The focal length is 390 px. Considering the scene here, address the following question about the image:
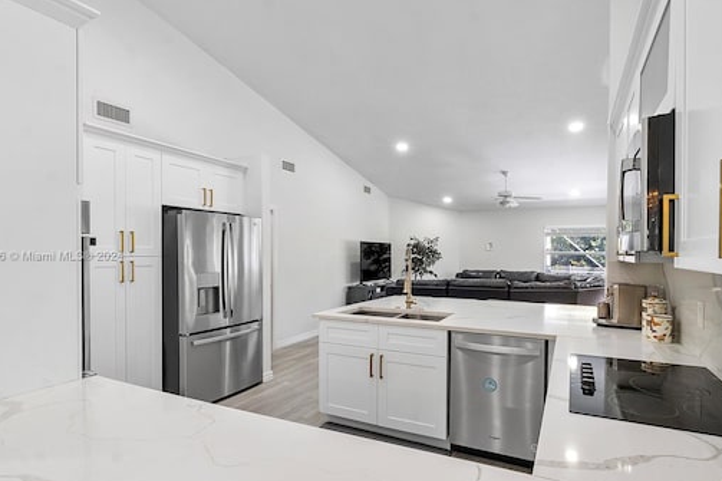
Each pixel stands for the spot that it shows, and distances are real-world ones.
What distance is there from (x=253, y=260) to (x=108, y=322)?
49.3 inches

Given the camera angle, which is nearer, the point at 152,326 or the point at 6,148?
the point at 6,148

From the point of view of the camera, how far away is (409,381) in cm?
250

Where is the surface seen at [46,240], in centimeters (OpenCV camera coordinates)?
(-82, 0, 111)

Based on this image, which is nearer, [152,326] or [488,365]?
[488,365]

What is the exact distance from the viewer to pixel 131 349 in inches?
129

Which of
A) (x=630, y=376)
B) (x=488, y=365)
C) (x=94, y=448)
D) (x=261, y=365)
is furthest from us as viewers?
(x=261, y=365)

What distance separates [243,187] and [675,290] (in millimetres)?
3865

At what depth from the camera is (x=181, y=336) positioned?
336 centimetres

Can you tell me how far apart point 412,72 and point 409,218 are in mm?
5282

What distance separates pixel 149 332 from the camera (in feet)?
11.1

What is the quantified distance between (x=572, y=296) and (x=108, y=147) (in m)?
5.48

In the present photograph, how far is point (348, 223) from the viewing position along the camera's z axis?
7.25 metres

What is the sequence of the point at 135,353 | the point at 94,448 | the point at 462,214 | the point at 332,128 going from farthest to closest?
1. the point at 462,214
2. the point at 332,128
3. the point at 135,353
4. the point at 94,448

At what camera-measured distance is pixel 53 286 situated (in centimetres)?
112

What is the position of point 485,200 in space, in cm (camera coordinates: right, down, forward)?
(296, -93, 882)

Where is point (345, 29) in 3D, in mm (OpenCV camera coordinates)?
(-128, -2078, 3953)

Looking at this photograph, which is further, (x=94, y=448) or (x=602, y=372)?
(x=602, y=372)

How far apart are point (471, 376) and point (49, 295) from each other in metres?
2.08

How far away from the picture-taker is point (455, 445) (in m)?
2.44

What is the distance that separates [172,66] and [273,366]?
341 centimetres

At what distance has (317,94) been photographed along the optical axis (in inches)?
201

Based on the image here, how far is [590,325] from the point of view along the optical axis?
2.19 metres
